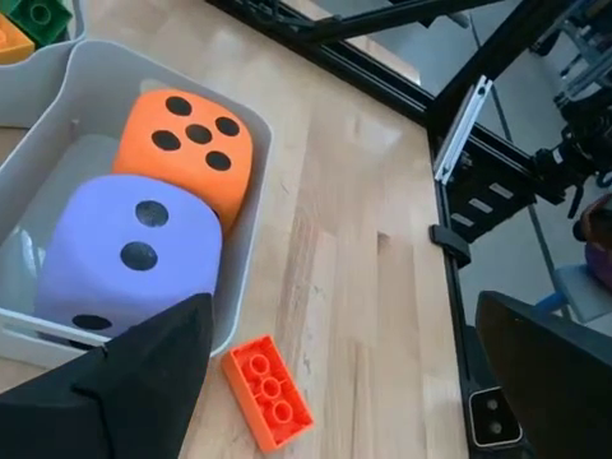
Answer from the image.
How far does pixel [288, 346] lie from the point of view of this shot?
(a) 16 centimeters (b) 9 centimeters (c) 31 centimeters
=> (c) 31 centimeters
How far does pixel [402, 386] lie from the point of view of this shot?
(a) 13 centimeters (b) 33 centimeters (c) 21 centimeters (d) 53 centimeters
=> (b) 33 centimeters
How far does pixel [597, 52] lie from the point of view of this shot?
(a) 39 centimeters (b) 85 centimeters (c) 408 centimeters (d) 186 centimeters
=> (c) 408 centimeters
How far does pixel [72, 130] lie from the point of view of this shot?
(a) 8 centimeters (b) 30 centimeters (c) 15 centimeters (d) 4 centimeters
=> (b) 30 centimeters
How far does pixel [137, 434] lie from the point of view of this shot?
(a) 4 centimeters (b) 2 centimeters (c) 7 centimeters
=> (c) 7 centimeters
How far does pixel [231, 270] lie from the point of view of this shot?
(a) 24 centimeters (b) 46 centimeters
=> (a) 24 centimeters
